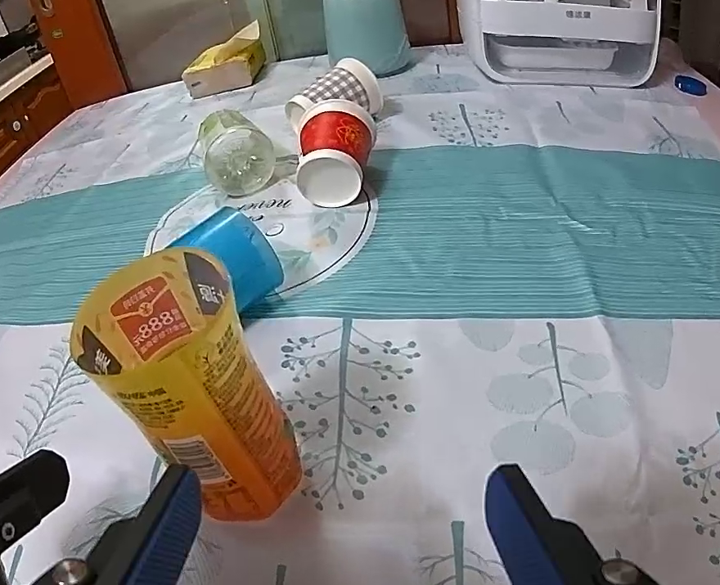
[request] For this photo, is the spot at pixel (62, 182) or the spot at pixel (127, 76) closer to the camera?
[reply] spot at pixel (62, 182)
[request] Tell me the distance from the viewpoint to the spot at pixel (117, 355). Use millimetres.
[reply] 183
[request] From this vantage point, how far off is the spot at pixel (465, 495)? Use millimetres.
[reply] 222
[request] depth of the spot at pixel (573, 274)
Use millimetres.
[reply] 320
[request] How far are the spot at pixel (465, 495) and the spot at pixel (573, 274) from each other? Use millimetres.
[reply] 176
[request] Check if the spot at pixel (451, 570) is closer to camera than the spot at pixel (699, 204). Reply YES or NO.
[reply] YES
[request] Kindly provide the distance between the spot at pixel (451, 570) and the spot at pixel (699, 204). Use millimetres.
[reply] 372
